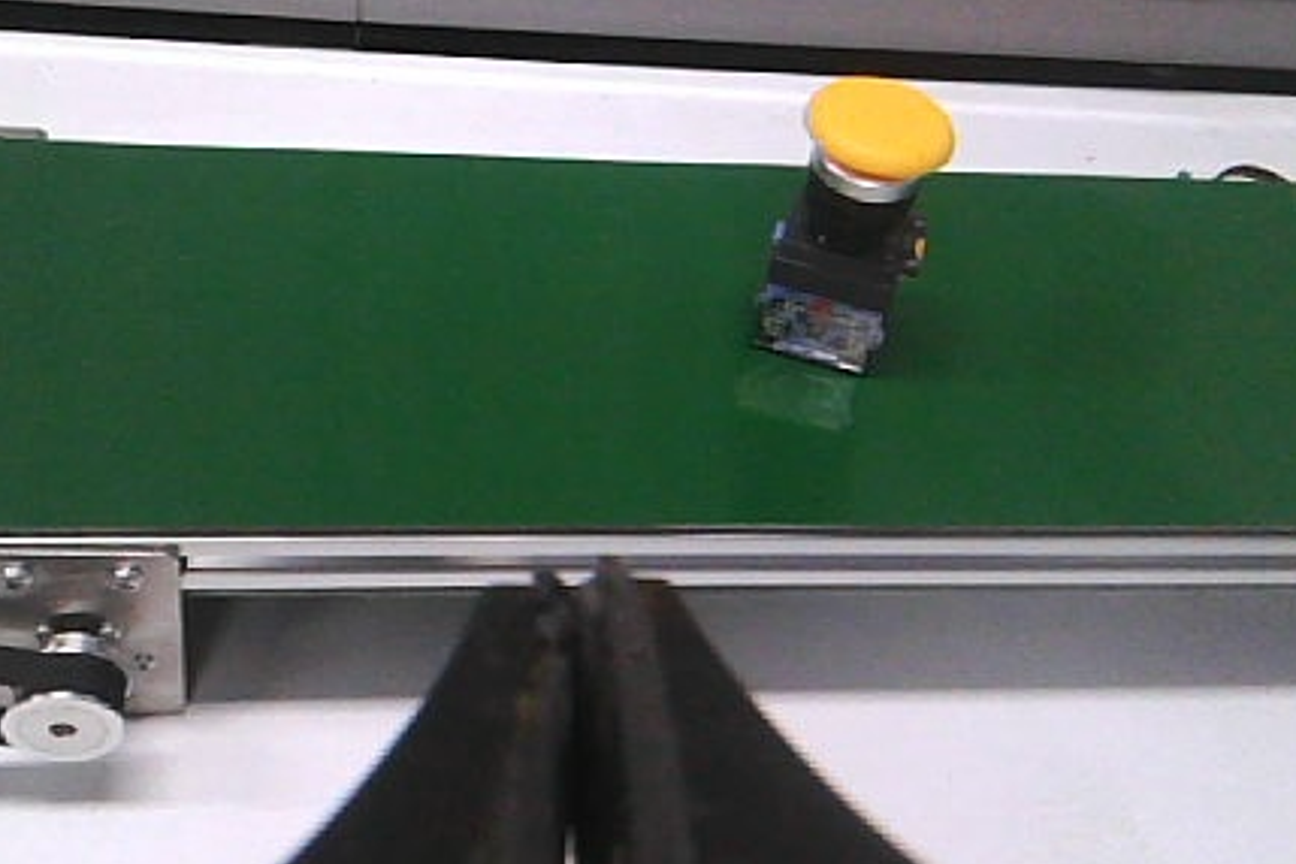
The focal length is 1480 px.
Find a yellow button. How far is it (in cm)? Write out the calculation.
Pixel: (883, 131)
Opposite edges: (807, 117), (953, 141)
Size in pixels = √((953 − 807)² + (141 − 117)²) = 148 px
Real size ≈ 3.6 cm
Distance from the camera = focal length × real size / size in pixels = 1480 × 3.6 / 148 = 36.0 cm
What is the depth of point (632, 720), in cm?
9.4
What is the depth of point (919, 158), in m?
0.36
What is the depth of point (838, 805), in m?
0.08
